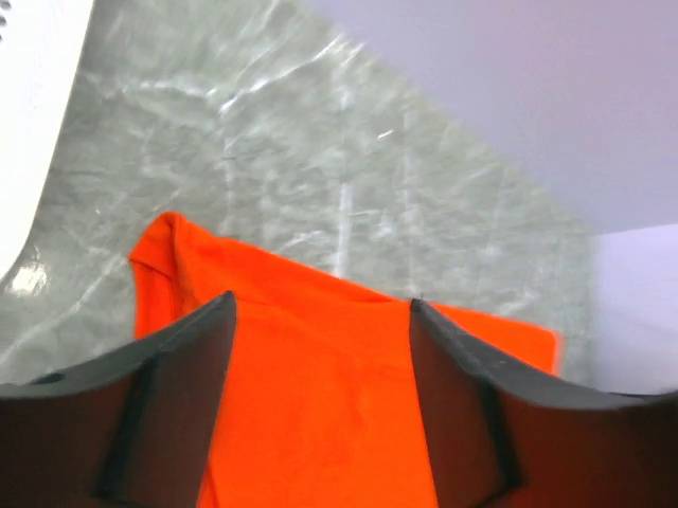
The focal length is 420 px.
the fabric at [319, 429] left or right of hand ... left
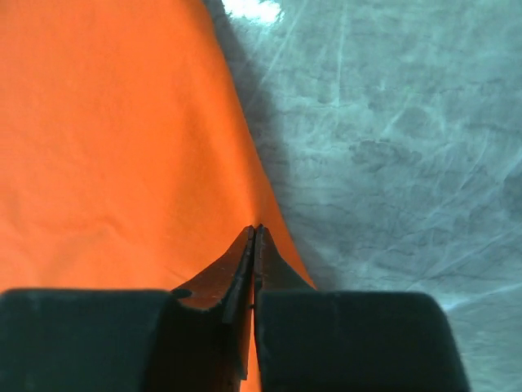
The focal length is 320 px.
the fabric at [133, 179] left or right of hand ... left
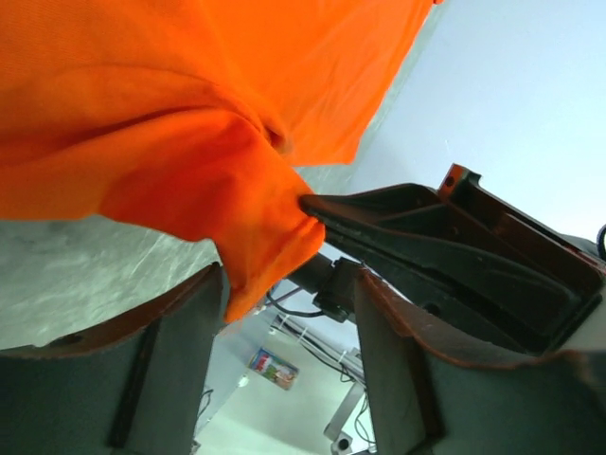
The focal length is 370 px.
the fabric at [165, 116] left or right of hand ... left
